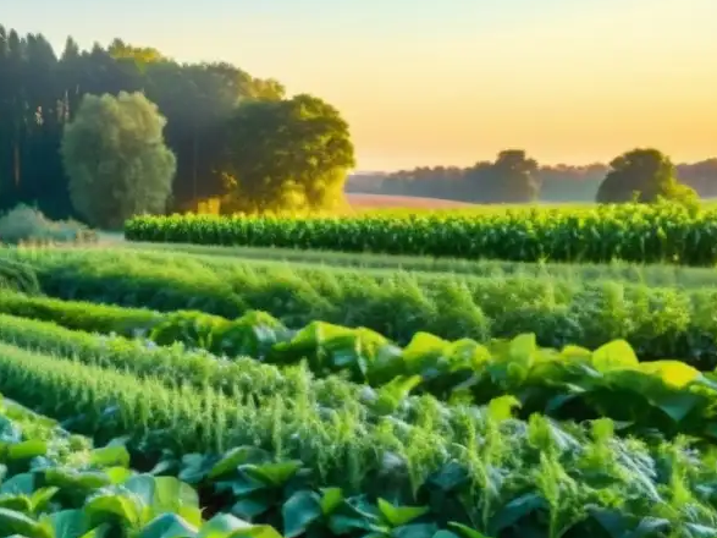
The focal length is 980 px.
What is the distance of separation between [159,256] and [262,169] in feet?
159

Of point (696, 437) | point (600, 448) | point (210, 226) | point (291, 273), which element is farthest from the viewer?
point (210, 226)

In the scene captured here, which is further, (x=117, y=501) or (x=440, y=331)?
(x=440, y=331)

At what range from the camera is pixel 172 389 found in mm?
8105

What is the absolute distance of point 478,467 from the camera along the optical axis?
470 centimetres

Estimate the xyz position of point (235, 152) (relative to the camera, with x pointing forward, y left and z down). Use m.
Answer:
(77.99, 9.85, -9.27)

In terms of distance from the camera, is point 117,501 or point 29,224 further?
point 29,224

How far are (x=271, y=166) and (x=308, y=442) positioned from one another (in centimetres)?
7077

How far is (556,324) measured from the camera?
11.8 m

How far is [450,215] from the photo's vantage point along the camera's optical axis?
32990 millimetres

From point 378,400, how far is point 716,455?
2179 mm

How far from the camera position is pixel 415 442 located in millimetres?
5206

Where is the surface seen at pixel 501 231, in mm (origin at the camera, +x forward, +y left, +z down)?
(23575, -3332, -856)

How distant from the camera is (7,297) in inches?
970

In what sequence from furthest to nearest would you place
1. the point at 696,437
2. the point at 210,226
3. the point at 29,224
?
the point at 29,224 → the point at 210,226 → the point at 696,437

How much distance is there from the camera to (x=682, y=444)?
535cm

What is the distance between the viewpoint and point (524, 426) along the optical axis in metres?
5.90

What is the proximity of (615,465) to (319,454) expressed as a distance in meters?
1.67

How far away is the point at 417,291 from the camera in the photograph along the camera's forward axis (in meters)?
13.6

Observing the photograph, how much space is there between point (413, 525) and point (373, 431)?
1.10 metres

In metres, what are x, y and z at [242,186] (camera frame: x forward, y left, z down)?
(77.60, 9.23, -6.53)

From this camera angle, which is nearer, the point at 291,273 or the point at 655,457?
the point at 655,457

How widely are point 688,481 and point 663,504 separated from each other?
0.60 meters
